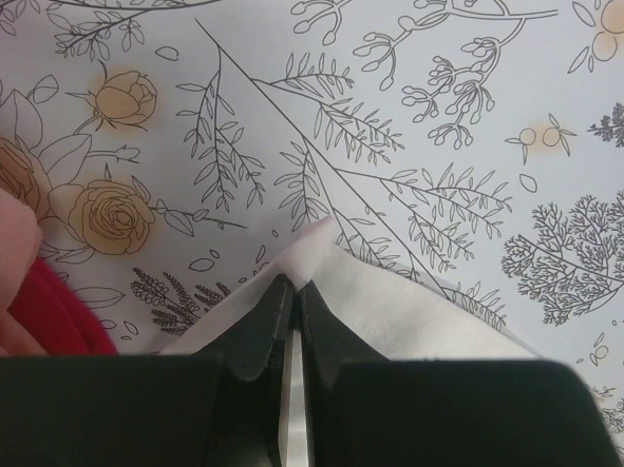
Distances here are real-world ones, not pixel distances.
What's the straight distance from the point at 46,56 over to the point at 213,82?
about 51 mm
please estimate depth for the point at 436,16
about 135 mm
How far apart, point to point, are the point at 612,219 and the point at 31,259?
about 203 mm
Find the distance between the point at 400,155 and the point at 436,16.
about 45 mm
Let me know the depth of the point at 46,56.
about 124 mm
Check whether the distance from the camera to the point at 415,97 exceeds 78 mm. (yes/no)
yes
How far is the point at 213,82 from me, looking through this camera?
about 132 mm
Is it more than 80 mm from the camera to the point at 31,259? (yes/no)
yes
